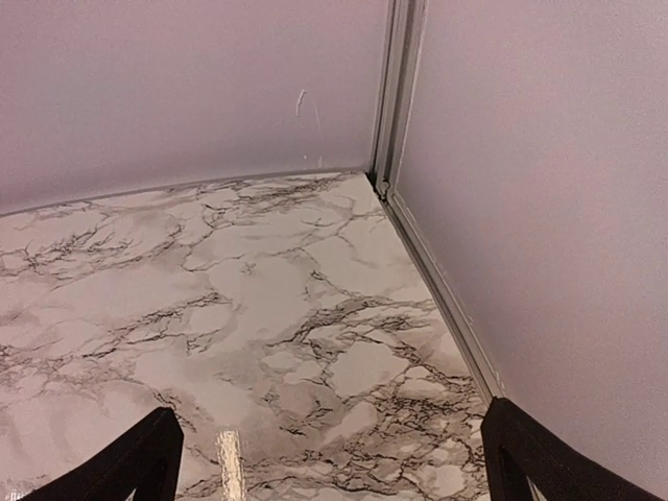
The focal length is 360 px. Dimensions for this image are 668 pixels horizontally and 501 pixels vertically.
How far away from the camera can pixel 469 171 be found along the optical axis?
1.021ft

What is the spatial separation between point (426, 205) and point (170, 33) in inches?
13.55

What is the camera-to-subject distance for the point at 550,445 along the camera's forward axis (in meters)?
0.06

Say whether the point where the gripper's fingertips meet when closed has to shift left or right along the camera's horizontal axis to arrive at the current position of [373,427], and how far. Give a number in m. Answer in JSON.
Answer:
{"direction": "right", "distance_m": 0.028}

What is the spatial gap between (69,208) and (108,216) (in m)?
0.07

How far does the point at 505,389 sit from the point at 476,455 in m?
0.09

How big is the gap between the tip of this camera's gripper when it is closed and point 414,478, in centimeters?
13.9

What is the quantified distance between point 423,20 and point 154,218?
366 mm

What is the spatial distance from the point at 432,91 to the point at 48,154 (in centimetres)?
47.2

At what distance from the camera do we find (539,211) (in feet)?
0.75

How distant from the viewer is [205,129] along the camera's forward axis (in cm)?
39.8

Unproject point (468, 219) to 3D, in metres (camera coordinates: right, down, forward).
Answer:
(0.134, -0.026, 0.321)

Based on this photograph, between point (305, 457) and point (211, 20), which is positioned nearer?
point (305, 457)

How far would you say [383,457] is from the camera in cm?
19.6

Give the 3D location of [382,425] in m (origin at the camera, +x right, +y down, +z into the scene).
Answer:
(0.037, 0.115, 0.213)

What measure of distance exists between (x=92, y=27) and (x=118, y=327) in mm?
314

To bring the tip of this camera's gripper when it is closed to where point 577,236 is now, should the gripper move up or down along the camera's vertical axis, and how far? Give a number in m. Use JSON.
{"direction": "up", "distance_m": 0.059}

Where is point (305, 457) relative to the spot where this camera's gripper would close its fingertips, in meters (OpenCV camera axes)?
(-0.015, 0.077, 0.101)

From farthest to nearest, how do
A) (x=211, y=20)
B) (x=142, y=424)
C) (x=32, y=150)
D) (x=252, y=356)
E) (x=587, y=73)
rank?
(x=32, y=150)
(x=211, y=20)
(x=252, y=356)
(x=587, y=73)
(x=142, y=424)

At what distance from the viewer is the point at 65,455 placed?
16.9cm

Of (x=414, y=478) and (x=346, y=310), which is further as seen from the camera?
(x=346, y=310)

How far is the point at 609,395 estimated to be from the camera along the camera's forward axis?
0.16m

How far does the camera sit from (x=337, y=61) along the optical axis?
379 millimetres

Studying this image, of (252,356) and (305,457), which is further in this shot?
(252,356)

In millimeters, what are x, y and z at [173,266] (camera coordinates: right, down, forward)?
(-138, 17, 307)

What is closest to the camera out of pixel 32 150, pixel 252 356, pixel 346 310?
pixel 252 356

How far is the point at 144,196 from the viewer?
1.271 feet
